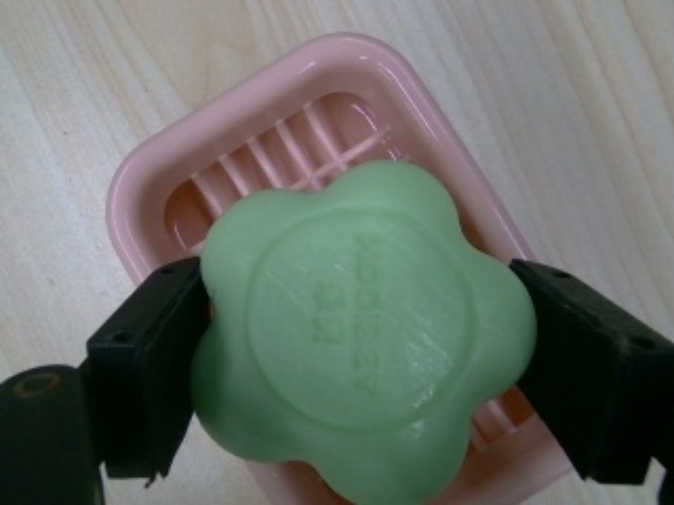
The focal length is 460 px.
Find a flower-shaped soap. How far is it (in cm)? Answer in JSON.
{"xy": [371, 333], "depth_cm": 7.1}
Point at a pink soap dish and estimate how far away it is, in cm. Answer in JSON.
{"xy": [335, 110], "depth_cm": 12.3}
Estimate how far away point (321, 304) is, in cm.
7.2
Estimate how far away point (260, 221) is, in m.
0.077
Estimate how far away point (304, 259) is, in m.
0.074
